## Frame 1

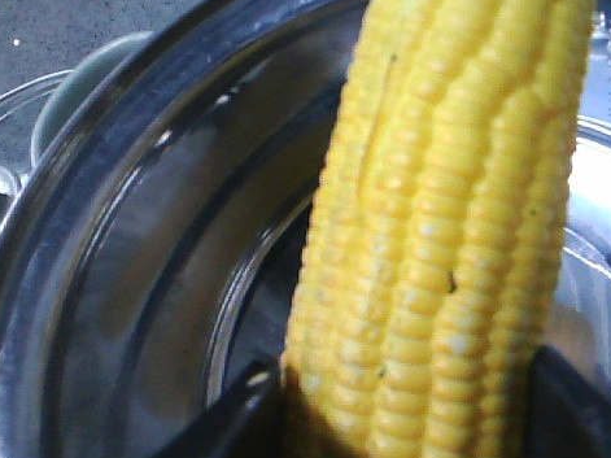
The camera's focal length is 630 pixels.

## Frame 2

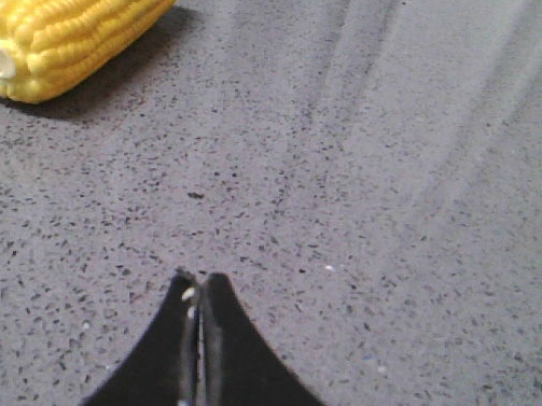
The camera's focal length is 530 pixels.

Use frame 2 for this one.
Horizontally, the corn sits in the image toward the left.
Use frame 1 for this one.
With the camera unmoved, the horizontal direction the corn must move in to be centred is left.
